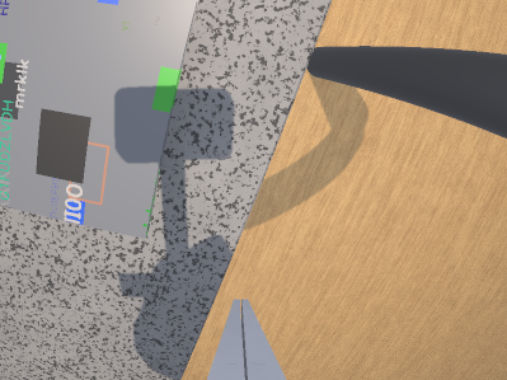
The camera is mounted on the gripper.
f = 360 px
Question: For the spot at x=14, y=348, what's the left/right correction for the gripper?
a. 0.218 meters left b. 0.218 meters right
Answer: a

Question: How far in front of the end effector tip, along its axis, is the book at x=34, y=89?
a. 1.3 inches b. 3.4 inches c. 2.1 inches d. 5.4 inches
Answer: b

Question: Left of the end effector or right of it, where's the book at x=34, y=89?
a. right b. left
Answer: b

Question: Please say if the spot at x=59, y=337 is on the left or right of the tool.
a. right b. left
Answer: b

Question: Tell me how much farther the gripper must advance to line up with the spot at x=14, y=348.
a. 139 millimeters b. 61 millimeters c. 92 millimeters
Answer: c

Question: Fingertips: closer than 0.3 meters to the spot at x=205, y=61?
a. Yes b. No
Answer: a

